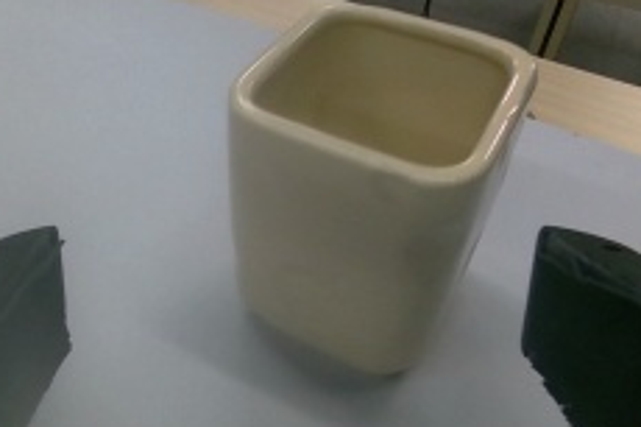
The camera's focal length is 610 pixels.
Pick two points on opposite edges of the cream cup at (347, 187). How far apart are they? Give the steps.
Actual size ≈ 12.4 cm
Opposite edges: (295, 335), (408, 17)
Apparent size = √((408 - 295)² + (335 - 17)²) = 337 px
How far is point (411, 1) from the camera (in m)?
1.78
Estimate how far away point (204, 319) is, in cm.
25.6
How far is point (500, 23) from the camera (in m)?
1.66
